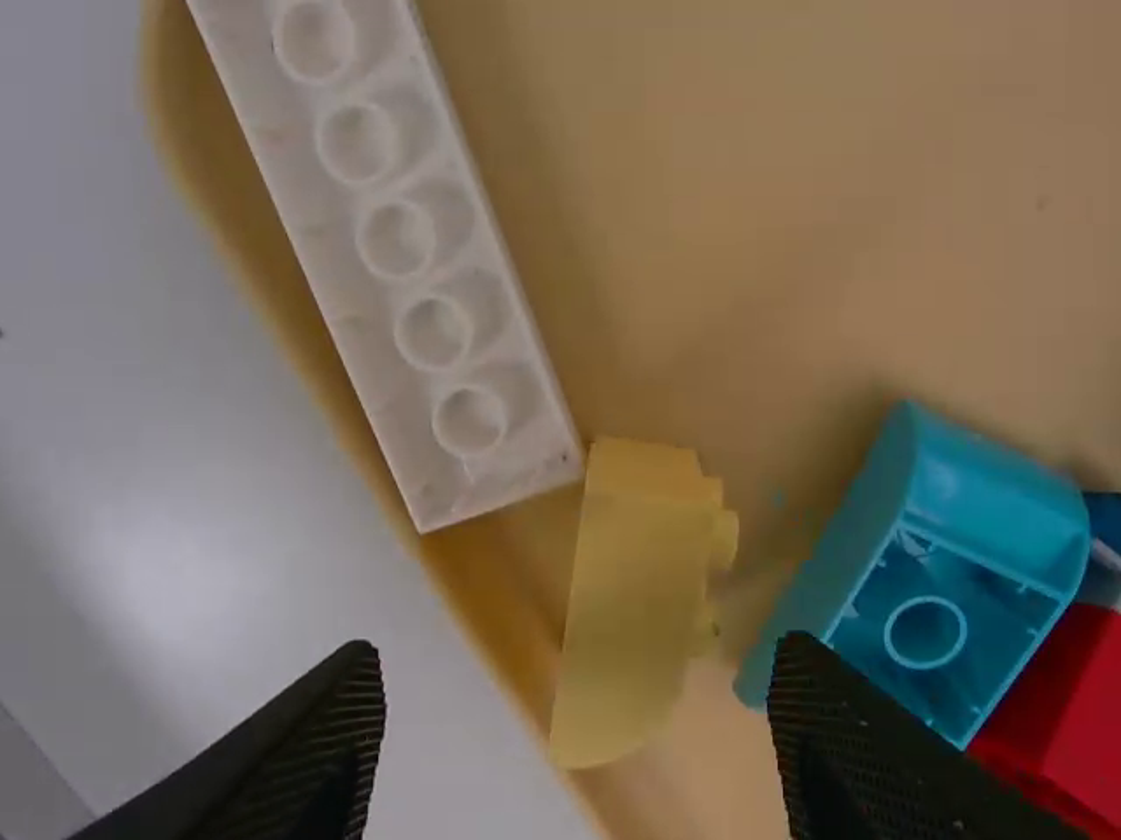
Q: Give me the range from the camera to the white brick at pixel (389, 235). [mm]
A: That's 115mm.
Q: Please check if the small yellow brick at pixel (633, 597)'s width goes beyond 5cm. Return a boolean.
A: false
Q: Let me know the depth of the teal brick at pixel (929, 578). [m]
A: That's 0.112m.
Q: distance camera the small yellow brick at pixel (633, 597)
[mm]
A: Roughly 107mm.
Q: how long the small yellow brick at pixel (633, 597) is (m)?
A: My estimate is 0.054m.
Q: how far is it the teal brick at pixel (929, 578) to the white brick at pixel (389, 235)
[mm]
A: My estimate is 106mm.
